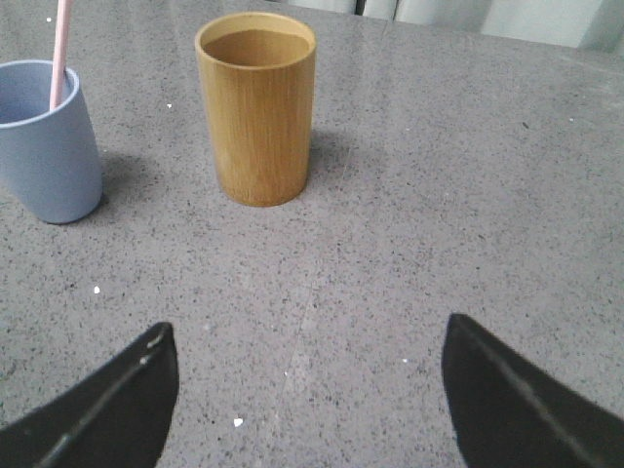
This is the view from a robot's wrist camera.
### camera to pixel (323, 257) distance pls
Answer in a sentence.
It's about 36.7 centimetres away.

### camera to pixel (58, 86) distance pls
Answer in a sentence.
It's about 33.0 centimetres away.

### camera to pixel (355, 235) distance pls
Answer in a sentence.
It's about 38.4 centimetres away.

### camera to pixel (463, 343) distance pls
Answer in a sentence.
It's about 10.1 centimetres away.

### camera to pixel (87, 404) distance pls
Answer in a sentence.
It's about 7.8 centimetres away.

